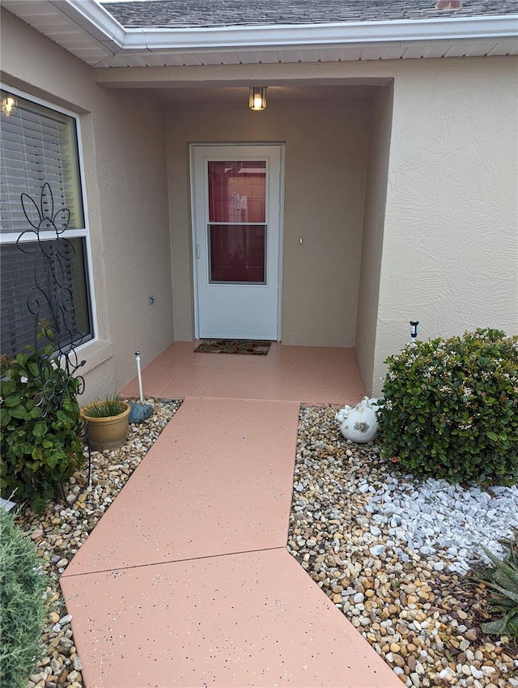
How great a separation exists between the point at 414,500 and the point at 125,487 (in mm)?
1811

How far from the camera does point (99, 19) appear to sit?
9.04ft

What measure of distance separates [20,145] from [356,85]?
8.94 ft

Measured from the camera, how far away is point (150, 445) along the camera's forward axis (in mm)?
3391

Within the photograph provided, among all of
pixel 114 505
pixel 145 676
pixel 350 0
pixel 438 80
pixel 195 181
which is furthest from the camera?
pixel 195 181

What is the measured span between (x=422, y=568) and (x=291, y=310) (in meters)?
3.80

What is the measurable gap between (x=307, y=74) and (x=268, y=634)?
362 cm

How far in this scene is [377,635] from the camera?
1.88 meters

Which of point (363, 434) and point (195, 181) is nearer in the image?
point (363, 434)

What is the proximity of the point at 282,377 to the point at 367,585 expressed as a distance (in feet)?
8.71

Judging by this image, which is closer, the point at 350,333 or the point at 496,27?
the point at 496,27

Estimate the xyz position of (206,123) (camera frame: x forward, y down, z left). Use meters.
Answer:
(5.23, -2.56, 0.61)

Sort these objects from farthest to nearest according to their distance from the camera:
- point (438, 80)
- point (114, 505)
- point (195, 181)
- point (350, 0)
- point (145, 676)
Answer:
point (195, 181) > point (350, 0) > point (438, 80) > point (114, 505) > point (145, 676)

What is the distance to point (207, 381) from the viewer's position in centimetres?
452

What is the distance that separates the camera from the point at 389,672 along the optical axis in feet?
5.68

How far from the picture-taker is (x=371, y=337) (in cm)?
406

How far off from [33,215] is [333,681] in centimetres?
312

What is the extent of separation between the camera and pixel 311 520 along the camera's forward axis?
258 centimetres

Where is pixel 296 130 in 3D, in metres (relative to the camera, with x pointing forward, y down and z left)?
(5.14, -2.44, -0.43)

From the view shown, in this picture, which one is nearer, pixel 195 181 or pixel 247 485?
pixel 247 485

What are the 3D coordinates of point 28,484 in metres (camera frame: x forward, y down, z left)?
(2.49, 0.78, 1.27)

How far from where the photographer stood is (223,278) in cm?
575

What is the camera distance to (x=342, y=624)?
193cm
